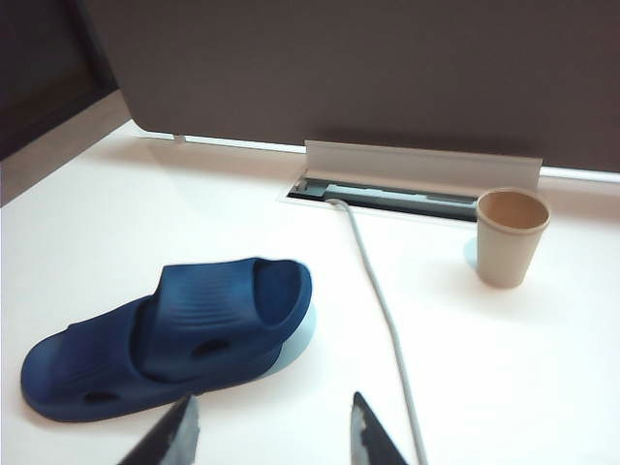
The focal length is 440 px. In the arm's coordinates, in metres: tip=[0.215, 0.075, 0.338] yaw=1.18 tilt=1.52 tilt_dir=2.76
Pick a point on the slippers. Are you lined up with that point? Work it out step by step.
Slippers: at (174, 328)
Going straight down, the gripper lands: below the image
Gap right in the image ≈ -0.151 m
Gap up in the image ≈ 0.222 m
Image right, in the arm's axes = (cos(yaw), sin(yaw)) = (cos(1.18), sin(1.18)) = (0.381, 0.925)
Image up, in the arm's axes = (-sin(yaw), cos(yaw)) = (-0.925, 0.381)
Move = gap right × image right + gap up × image up = -0.151 × (0.381, 0.925) + 0.222 × (-0.925, 0.381) = (-0.263, -0.055) m
New position = tip + move = (0.215, 0.075) + (-0.263, -0.055) = (-0.048, 0.020) m
Distance to move = √((-0.263)² + (-0.055)²) = 0.269 m
Lined up (within 0.02 m)? 0.269 ≥ 0.02, so no
